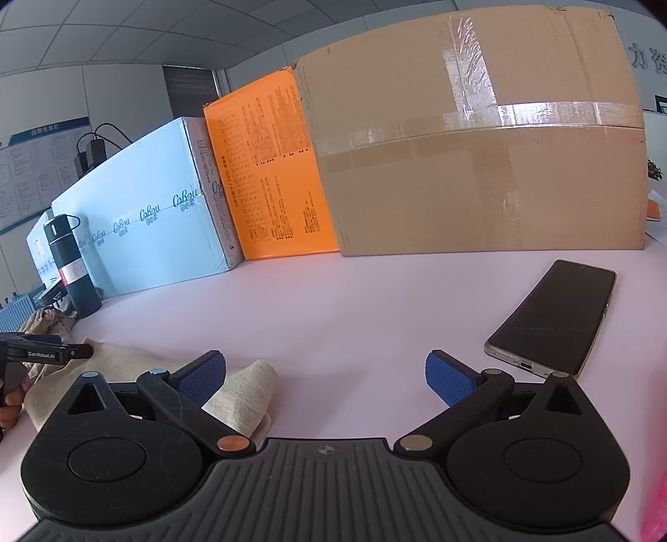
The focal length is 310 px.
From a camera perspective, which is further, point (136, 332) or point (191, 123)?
point (191, 123)

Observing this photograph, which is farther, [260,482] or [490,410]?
[490,410]

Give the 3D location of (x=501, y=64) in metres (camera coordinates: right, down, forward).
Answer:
(0.182, -0.218, 0.223)

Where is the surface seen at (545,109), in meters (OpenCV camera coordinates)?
(0.225, -0.171, 0.222)

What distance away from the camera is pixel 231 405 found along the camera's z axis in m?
0.171

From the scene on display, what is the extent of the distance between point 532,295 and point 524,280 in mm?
43

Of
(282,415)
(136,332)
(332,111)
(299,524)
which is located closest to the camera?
(299,524)

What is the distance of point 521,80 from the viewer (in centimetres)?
22.1

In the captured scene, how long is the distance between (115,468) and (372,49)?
1.286 ft

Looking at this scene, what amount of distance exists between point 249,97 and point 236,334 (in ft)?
1.142

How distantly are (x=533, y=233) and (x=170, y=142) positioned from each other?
541 millimetres

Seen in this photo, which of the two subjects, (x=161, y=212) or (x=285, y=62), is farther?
(x=285, y=62)

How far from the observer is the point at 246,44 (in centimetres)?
302.2

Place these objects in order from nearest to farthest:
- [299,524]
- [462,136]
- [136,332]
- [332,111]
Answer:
[299,524]
[462,136]
[332,111]
[136,332]

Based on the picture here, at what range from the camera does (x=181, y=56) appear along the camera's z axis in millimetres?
2694

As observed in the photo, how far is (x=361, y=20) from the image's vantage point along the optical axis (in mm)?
2865

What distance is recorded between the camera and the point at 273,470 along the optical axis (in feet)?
0.159

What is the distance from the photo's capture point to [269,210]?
1.595ft

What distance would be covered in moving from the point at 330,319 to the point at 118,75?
3569mm

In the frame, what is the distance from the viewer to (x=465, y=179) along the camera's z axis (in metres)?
0.306

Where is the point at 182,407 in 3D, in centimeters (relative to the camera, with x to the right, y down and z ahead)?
(-3.6, 3.3, 6.9)

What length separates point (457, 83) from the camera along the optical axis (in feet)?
0.847

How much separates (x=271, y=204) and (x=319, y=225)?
0.087 meters
